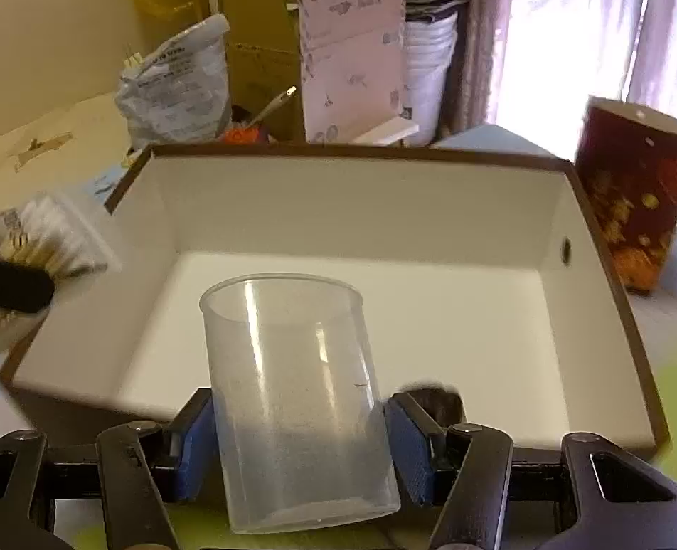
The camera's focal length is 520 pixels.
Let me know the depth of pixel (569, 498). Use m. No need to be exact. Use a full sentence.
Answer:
Pixel (569, 498) lies at roughly 0.07 m from the camera.
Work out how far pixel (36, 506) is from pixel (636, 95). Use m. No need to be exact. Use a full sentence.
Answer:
Pixel (36, 506) and pixel (636, 95) are 1.48 m apart.
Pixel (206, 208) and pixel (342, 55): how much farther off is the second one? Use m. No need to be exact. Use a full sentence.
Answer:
The offset in depth of pixel (342, 55) relative to pixel (206, 208) is 0.71 m.
